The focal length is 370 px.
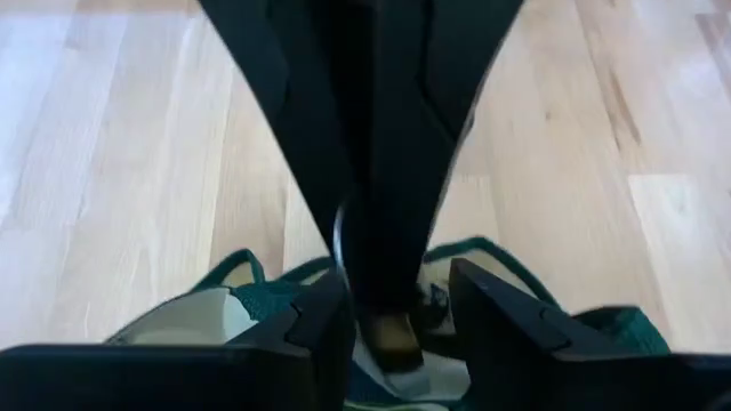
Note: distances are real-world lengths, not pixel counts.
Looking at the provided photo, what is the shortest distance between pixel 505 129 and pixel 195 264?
0.23 m

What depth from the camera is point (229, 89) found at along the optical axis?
282 mm

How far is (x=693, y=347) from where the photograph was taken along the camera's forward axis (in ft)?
0.71

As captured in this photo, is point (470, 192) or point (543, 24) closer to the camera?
point (470, 192)

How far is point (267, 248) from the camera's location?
23.9 cm

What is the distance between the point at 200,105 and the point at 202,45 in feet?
0.19

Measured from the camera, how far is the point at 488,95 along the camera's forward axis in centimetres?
27.8

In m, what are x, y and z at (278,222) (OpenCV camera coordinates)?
(-0.060, 0.008, 0.245)

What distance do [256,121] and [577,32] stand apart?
267 mm

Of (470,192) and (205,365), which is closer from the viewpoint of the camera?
(205,365)

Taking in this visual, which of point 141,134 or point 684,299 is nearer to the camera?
point 684,299

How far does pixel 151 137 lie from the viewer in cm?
26.7

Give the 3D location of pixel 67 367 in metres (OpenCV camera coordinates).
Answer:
(-0.029, 0.015, 0.035)

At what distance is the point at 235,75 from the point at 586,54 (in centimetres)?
27.7

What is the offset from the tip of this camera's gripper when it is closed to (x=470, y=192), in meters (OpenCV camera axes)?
(0.058, -0.031, 0.141)

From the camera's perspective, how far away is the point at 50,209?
0.25m

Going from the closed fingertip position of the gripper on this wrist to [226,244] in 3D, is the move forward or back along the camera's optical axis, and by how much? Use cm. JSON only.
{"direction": "forward", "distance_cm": 13.0}

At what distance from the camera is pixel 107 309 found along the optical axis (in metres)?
0.23

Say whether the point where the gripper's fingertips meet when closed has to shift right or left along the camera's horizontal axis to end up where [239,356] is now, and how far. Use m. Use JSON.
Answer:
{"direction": "left", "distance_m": 0.022}

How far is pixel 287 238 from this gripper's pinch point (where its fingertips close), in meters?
0.15

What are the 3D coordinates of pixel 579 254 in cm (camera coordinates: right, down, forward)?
(13.5, 2.9, 23.6)

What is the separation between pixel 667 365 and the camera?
3.7 centimetres

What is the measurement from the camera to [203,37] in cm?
29.9

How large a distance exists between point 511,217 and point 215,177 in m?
0.20

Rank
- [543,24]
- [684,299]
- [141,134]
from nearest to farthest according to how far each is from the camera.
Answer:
1. [684,299]
2. [141,134]
3. [543,24]

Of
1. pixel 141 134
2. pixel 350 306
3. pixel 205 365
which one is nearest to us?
pixel 205 365

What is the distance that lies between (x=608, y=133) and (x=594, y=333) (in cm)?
25.5
